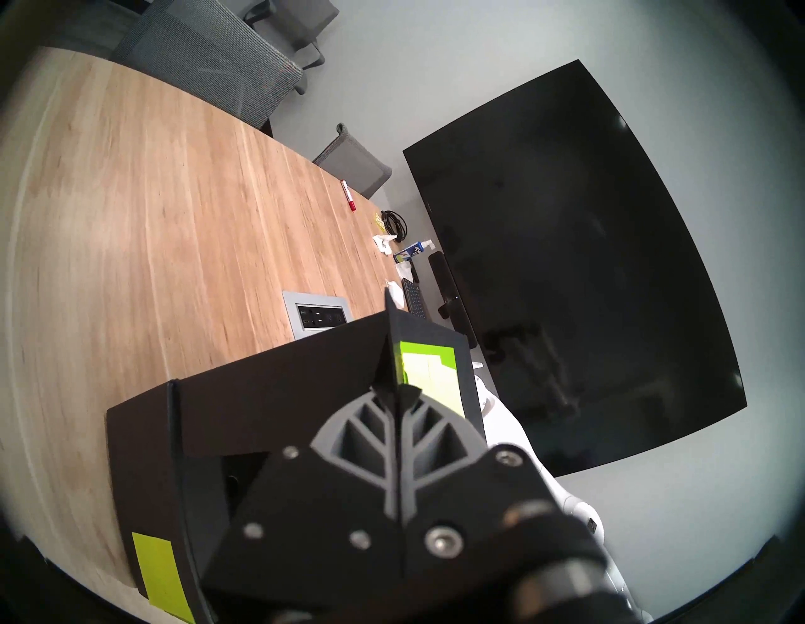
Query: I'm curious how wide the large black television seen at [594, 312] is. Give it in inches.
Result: 36.3 inches.
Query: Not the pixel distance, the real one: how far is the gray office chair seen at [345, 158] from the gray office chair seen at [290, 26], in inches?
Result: 52.1 inches.
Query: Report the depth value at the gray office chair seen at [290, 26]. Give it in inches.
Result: 61.6 inches.
